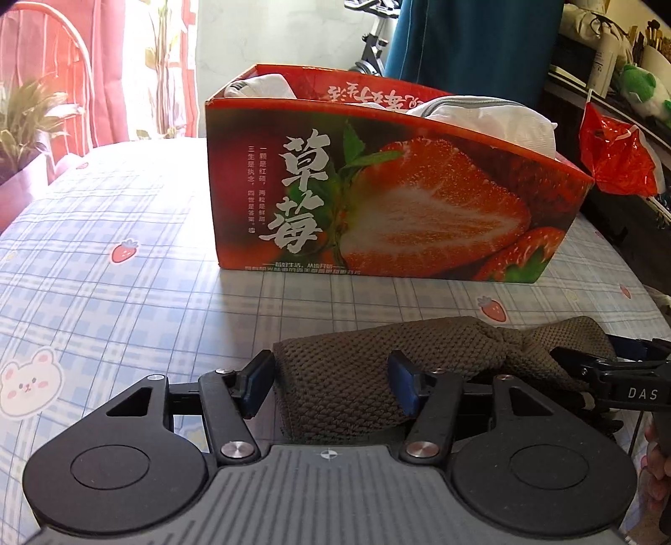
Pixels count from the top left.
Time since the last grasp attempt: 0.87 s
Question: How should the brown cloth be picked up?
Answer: Pinch a fold and lift gently

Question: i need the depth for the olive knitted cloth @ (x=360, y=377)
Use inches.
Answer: Its depth is about 5.7 in.

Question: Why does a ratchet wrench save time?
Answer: It turns a fastener in one direction without being lifted off and repositioned after each stroke.

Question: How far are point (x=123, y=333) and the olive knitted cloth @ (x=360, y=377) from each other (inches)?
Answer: roughly 6.3 in

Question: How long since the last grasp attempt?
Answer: 0.87 s

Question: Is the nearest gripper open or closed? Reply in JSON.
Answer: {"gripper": "open"}

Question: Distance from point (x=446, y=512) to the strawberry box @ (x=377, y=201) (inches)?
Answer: Around 7.3 in.

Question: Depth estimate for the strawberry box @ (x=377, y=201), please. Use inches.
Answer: It's 7.9 in away.

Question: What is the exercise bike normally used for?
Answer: Indoor cycling workouts

